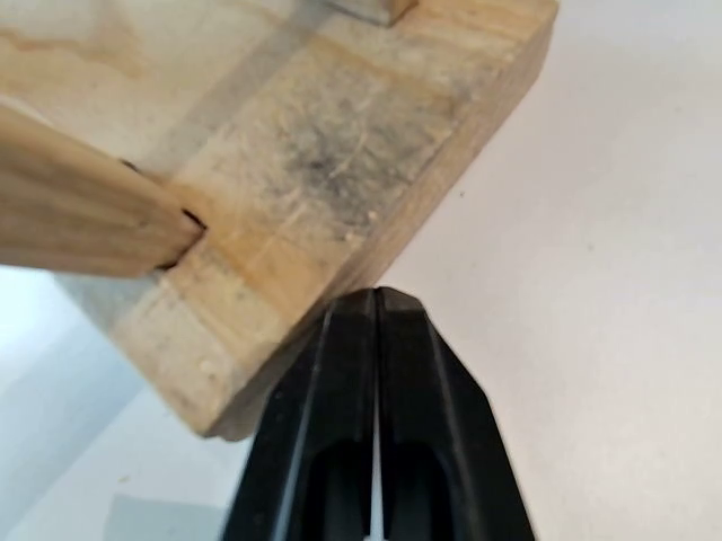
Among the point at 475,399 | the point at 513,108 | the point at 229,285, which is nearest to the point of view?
the point at 475,399

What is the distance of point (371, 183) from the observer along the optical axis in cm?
8.8

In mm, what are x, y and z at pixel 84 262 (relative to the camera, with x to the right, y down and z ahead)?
(-55, -5, 67)

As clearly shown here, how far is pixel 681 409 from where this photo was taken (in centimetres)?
8.3

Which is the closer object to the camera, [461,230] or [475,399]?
[475,399]

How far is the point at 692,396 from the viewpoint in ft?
0.28

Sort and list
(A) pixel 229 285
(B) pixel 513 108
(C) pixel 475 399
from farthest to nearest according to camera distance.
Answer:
(B) pixel 513 108, (A) pixel 229 285, (C) pixel 475 399

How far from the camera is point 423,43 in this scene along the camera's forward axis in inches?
3.95

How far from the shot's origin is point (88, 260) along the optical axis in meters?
0.07

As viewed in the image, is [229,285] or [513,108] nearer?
[229,285]

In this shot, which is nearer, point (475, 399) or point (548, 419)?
point (475, 399)

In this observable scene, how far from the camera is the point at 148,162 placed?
3.85 inches

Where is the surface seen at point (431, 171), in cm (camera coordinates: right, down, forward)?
(1.8, -3.1, 9.3)

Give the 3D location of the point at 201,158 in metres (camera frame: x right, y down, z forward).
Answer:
(-0.046, -0.036, 0.097)

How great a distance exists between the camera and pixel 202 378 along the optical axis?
78 mm

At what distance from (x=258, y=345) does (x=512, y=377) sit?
6.6 centimetres

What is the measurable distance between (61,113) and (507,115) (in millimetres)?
146

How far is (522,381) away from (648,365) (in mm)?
31

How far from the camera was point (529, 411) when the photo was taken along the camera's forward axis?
8.9 centimetres

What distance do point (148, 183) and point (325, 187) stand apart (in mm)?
40

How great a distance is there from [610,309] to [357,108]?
0.09 meters

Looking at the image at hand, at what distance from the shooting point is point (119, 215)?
2.63 inches
